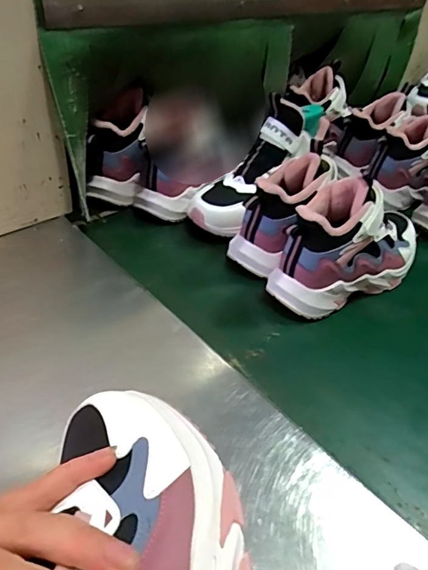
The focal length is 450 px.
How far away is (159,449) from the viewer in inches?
9.49

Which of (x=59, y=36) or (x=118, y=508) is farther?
(x=59, y=36)

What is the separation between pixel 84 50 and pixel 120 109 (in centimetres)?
14.5

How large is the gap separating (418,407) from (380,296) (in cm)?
16.7

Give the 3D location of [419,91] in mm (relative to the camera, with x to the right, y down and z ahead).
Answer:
(435, -410, 961)

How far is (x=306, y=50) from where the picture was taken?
2.592 ft

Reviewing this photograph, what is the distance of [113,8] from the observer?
1.588ft

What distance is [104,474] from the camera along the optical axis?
0.233 m

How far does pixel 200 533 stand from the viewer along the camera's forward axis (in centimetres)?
21.1

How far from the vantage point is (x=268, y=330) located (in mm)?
499

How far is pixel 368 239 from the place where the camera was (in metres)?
0.503

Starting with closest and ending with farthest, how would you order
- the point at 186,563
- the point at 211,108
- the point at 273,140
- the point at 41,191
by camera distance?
the point at 186,563, the point at 41,191, the point at 273,140, the point at 211,108

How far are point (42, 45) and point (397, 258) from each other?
465 mm

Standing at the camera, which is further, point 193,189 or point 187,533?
point 193,189

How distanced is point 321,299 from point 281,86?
408mm

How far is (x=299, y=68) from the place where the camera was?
2.751ft

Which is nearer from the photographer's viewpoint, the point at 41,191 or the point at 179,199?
the point at 41,191

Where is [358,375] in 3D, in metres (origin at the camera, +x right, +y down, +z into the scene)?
(0.148, 0.093, 0.465)

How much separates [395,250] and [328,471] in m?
0.323

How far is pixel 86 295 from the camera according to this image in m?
0.473

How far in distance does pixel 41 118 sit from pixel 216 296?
0.907ft

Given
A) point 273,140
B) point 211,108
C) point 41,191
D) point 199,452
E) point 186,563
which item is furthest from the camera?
point 211,108

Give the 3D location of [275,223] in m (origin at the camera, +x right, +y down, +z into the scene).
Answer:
(0.071, -0.071, 0.524)
